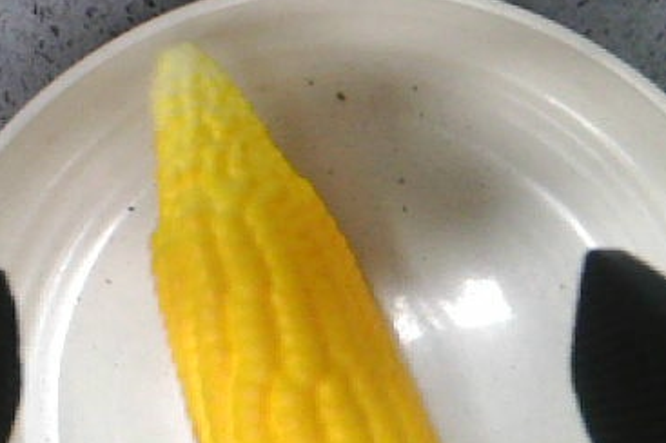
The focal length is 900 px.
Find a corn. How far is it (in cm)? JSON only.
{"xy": [313, 431], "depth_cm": 14.7}
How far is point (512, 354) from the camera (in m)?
0.208
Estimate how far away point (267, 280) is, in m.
0.157
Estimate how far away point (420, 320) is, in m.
0.208
